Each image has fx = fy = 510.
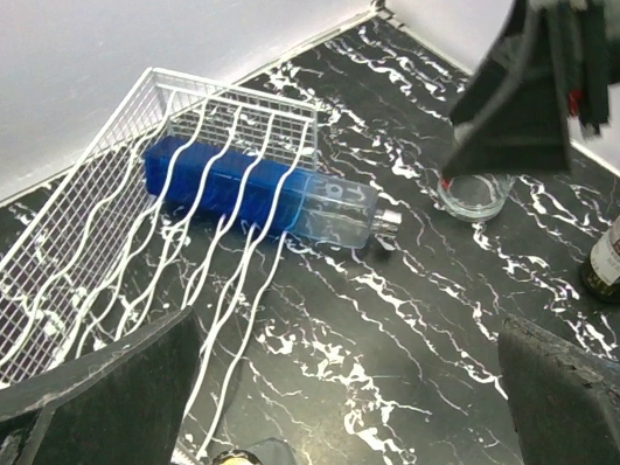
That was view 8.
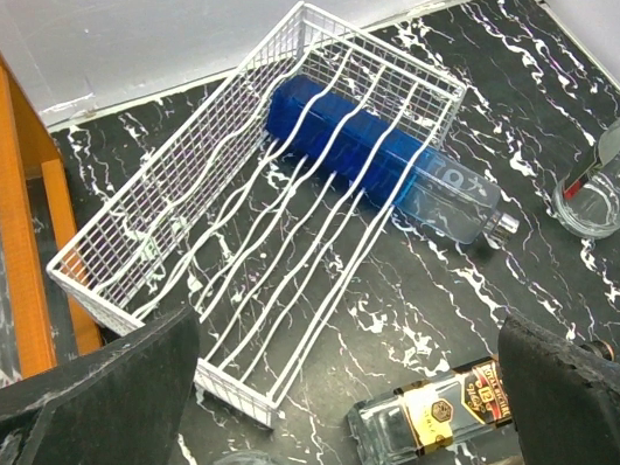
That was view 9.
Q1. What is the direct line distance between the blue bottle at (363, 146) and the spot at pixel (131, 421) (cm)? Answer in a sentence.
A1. The segment joining the blue bottle at (363, 146) and the spot at pixel (131, 421) has a length of 47.4 centimetres.

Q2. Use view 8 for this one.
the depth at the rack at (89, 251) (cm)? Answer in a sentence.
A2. The distance between the lens and the rack at (89, 251) is 63.1 centimetres.

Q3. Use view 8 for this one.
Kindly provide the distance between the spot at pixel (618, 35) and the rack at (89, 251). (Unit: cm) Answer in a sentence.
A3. From the spot at pixel (618, 35) to the rack at (89, 251) it is 58.2 centimetres.

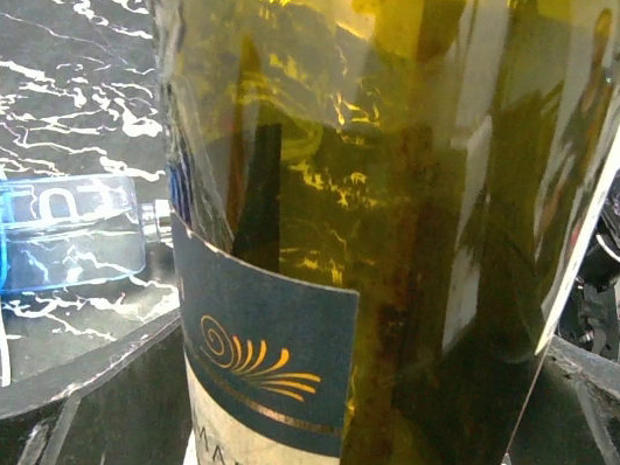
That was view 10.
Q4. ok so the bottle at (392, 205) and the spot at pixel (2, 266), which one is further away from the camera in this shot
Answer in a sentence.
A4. Comparing the spot at pixel (2, 266) and the bottle at (392, 205), the more distant object is the spot at pixel (2, 266).

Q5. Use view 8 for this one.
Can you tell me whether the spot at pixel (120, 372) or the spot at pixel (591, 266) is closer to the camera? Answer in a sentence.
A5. The nearer to the camera, of the spot at pixel (120, 372) and the spot at pixel (591, 266), is the spot at pixel (120, 372).

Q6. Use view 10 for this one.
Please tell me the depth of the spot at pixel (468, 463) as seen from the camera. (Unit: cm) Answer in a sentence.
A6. The spot at pixel (468, 463) has a depth from the camera of 8.5 centimetres.

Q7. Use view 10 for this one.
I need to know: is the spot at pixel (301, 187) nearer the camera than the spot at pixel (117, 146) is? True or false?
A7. True

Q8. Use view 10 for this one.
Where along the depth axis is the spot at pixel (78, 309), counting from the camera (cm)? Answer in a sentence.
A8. In camera coordinates, the spot at pixel (78, 309) has a depth of 39.3 centimetres.

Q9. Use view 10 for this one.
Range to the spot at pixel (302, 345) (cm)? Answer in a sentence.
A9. By my estimate, the spot at pixel (302, 345) is 7.3 centimetres from the camera.

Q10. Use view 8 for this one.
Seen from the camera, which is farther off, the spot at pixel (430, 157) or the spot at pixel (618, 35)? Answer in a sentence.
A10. Of the spot at pixel (430, 157) and the spot at pixel (618, 35), the one sitting further away is the spot at pixel (430, 157).

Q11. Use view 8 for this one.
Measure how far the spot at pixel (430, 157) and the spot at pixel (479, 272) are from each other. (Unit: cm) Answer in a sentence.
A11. The spot at pixel (479, 272) lies at a distance from the spot at pixel (430, 157) of about 19.8 centimetres.

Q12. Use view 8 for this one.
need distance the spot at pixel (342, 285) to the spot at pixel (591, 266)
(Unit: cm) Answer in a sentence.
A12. From the spot at pixel (342, 285) to the spot at pixel (591, 266) it is 30.0 centimetres.

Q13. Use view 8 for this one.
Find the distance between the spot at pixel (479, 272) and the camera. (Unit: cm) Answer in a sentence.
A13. Looking through the camera, the spot at pixel (479, 272) is about 61.2 centimetres away.

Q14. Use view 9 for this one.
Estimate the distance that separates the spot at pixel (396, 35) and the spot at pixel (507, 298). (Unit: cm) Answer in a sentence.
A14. Going straight from the spot at pixel (396, 35) to the spot at pixel (507, 298) covers 42.4 centimetres.

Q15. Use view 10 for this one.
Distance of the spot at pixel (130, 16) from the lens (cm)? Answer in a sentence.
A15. The camera is separated from the spot at pixel (130, 16) by 57.7 centimetres.

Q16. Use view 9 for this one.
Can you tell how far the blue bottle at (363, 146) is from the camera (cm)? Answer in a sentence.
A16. From the lens, the blue bottle at (363, 146) is about 55.1 centimetres away.

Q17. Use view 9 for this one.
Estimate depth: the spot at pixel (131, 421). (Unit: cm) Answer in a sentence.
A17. The spot at pixel (131, 421) sits 10.6 centimetres from the camera.

